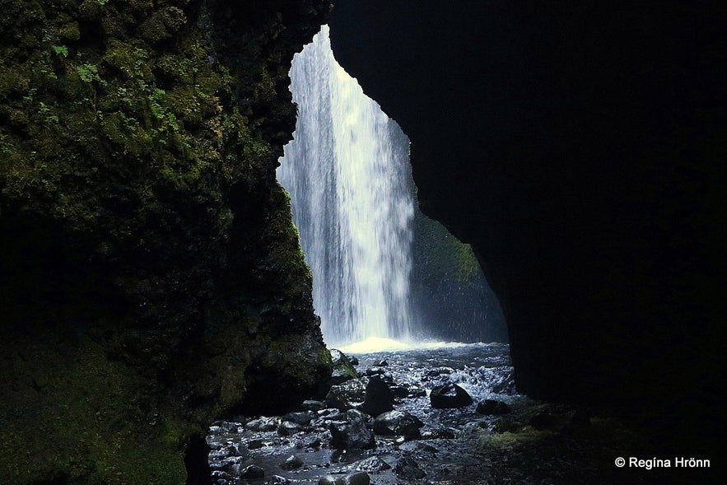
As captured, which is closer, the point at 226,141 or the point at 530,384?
the point at 226,141

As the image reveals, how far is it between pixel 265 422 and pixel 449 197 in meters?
6.23

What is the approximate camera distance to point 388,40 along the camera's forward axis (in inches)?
394

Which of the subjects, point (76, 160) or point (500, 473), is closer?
point (76, 160)

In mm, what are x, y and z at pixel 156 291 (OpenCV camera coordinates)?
(-1553, 371, 3795)

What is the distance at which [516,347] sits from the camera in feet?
36.2

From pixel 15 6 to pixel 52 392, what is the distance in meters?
2.52

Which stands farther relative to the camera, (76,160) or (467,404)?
(467,404)

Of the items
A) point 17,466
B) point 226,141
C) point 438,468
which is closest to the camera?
point 17,466

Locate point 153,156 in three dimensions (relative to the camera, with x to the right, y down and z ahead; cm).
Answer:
(-151, -61, 362)

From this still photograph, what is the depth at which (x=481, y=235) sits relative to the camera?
37.6ft

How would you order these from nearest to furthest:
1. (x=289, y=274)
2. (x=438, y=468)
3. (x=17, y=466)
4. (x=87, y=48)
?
1. (x=17, y=466)
2. (x=87, y=48)
3. (x=289, y=274)
4. (x=438, y=468)

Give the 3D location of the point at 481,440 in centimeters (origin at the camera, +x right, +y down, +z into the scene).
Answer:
(181, 303, 775)

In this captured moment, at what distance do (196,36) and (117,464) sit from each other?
3.37m

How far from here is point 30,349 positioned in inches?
130

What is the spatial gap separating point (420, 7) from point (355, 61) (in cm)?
230

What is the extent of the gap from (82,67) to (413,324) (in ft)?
94.0

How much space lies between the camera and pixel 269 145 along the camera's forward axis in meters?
5.09

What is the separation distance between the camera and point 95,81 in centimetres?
354

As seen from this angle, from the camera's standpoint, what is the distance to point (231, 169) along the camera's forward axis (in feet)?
14.5

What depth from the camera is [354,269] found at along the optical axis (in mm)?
31547

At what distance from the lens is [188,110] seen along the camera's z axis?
397 centimetres

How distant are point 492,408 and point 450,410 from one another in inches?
34.4
